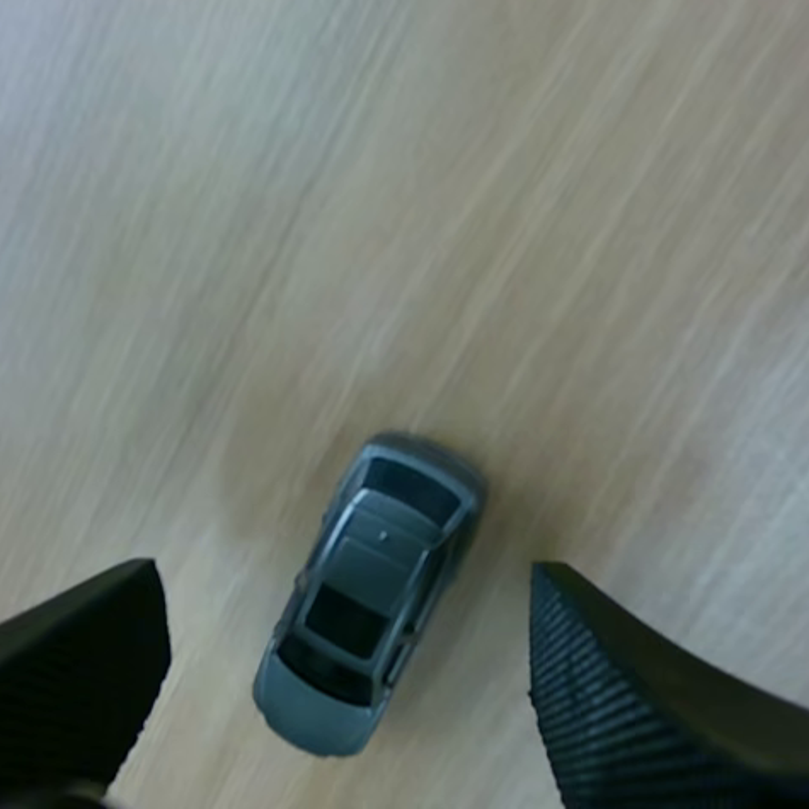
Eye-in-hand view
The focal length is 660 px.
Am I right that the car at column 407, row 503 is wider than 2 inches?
no
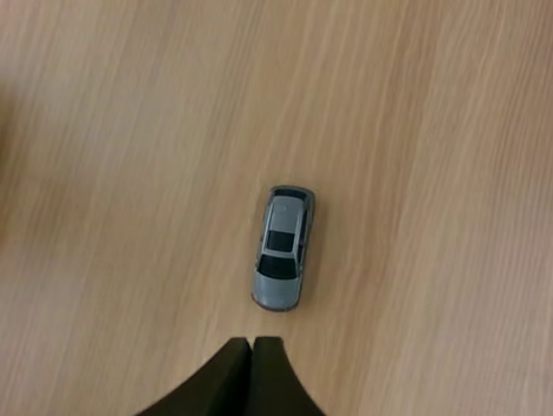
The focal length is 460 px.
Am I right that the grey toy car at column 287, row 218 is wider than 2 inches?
no
